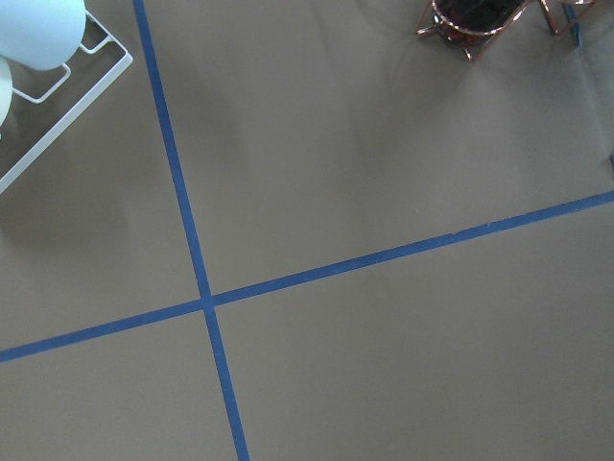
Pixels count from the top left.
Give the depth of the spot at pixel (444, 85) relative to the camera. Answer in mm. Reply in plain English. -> The camera is separated from the spot at pixel (444, 85) by 421 mm.
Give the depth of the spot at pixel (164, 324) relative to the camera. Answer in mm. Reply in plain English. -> The camera is separated from the spot at pixel (164, 324) by 402 mm.
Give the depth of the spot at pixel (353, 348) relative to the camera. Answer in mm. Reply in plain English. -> The camera is separated from the spot at pixel (353, 348) by 402 mm.
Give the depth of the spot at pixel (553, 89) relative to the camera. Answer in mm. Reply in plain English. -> The camera is separated from the spot at pixel (553, 89) by 422 mm.
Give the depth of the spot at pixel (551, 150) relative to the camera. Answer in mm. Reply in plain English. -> The camera is separated from the spot at pixel (551, 150) by 417 mm.
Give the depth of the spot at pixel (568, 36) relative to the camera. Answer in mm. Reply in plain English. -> The camera is separated from the spot at pixel (568, 36) by 426 mm.
